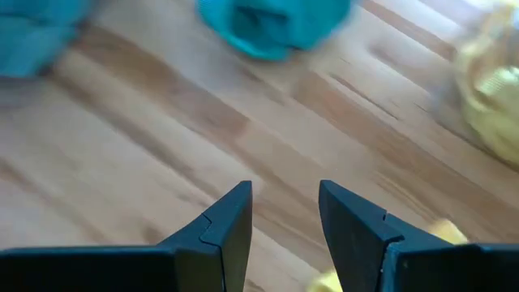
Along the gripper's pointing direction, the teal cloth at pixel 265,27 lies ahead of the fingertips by 7.6 in.
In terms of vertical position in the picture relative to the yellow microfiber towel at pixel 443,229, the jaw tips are further up.
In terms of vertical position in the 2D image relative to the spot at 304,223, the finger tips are further up.
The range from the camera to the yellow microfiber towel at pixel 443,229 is 10.4 in.
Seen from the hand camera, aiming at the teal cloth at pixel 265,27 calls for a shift up.
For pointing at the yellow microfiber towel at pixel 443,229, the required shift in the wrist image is down.
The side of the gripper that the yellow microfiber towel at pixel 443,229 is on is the right.
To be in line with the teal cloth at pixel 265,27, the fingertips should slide 0.4 in to the left.
